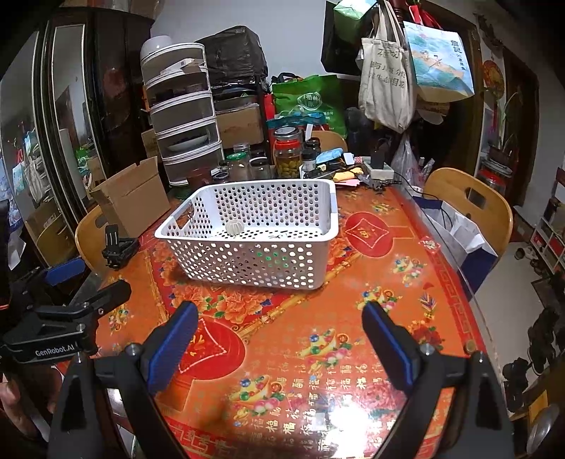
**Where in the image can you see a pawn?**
I don't see the pawn anywhere in the frame.

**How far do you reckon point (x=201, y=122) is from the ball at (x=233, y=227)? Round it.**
17 in.

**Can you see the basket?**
Yes.

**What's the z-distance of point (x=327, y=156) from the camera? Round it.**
27 in.

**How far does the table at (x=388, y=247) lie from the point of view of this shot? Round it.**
17 in.

